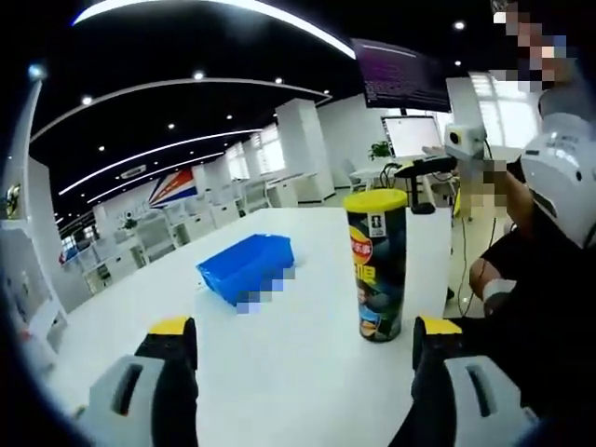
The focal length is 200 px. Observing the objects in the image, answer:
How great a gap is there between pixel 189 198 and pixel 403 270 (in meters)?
2.575

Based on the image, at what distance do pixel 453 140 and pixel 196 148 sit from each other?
6539 millimetres

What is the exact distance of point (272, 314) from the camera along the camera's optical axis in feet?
1.192

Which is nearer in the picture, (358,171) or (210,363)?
(210,363)

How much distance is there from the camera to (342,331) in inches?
11.31

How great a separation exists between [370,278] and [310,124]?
4.729 metres

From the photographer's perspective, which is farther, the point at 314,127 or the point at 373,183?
the point at 314,127

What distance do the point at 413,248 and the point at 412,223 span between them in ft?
0.552

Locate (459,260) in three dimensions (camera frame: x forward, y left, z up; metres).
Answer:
(1.372, -1.416, -0.306)

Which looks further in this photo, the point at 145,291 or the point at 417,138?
the point at 417,138

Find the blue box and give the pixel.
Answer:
[246, 265]

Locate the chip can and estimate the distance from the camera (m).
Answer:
(376, 264), 0.200 m

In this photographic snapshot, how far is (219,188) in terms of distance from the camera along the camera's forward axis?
2540 mm

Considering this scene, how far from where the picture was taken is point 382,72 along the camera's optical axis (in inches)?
24.67

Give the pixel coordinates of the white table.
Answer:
(279, 363)

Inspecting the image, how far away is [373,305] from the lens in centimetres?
22.1

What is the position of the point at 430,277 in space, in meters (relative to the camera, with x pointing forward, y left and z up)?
(0.340, -0.262, -0.105)

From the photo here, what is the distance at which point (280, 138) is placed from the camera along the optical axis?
4655mm

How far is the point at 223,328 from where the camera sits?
339 millimetres

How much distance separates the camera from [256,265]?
46.9cm
